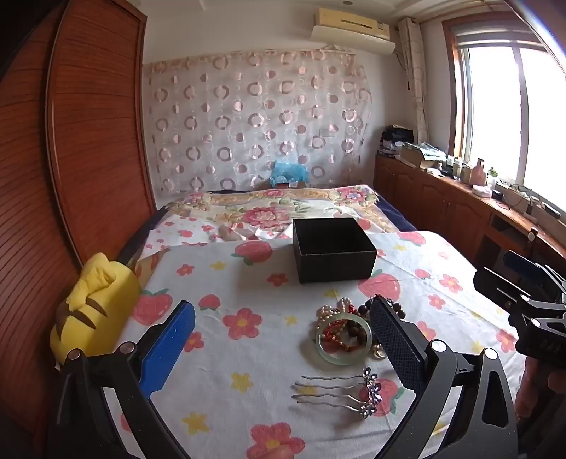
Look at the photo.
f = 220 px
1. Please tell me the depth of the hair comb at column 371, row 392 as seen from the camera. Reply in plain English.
Somewhere near 17.5 cm.
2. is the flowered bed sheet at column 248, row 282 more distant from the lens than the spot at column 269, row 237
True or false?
false
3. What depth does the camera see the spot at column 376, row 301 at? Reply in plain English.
The camera is 10.1 cm from the spot at column 376, row 301.
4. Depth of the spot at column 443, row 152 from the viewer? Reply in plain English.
The spot at column 443, row 152 sits about 144.7 cm away.
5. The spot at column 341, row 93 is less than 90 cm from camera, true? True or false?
false
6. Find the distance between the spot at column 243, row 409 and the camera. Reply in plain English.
Somewhere near 17.6 cm.
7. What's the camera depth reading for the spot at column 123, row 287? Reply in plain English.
It's 48.0 cm away.
